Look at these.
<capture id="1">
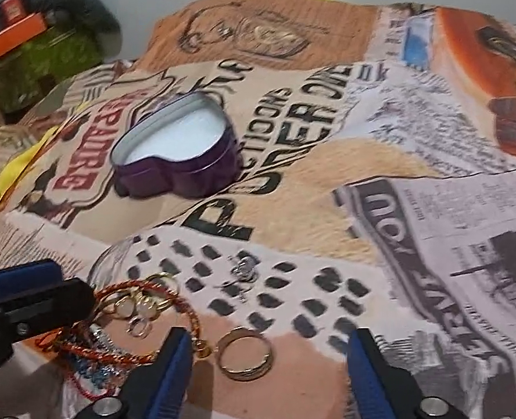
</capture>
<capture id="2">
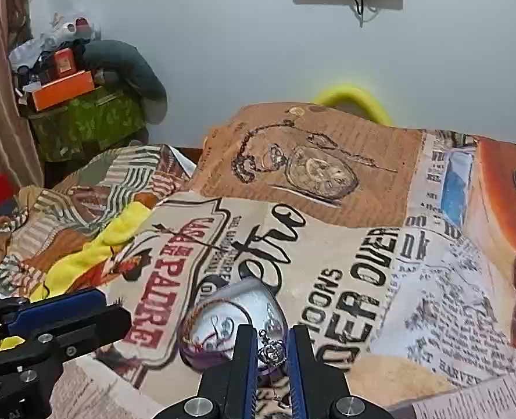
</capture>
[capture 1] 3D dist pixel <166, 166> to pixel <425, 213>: 6.8 inches
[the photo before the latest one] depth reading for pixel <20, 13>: 42.8 inches
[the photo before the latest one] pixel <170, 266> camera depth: 6.8 inches
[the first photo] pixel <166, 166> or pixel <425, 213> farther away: pixel <166, 166>
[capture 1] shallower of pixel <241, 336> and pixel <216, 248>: pixel <241, 336>
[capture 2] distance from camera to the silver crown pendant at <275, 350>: 11.1 inches
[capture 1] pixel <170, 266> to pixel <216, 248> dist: 1.0 inches
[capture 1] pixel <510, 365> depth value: 4.1 inches
